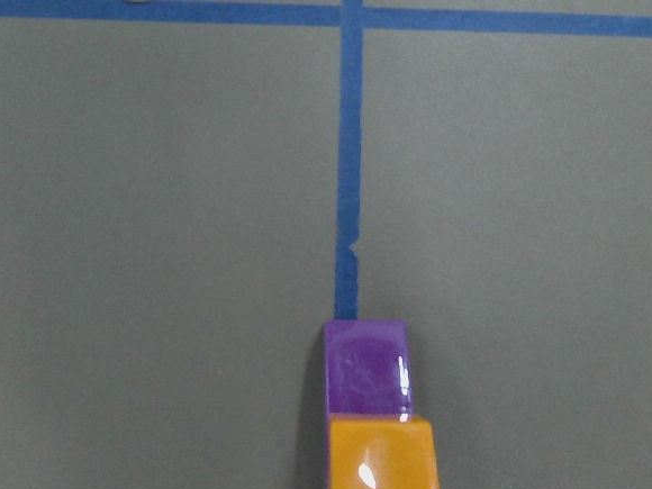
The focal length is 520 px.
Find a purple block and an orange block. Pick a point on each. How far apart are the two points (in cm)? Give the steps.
Purple block: pixel (365, 351), depth ≈ 19.2 cm
Orange block: pixel (382, 463), depth ≈ 15.5 cm
Gap across the image ≈ 2.8 cm
Depth gap = 19.2 − 15.5 = 3.7 cm
Distance = √(gap across the image² + depth gap²) = √(2.8² + 3.7²) = 4.6 cm
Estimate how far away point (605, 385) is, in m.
0.217
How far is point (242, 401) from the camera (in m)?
0.211
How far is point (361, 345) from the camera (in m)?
0.193
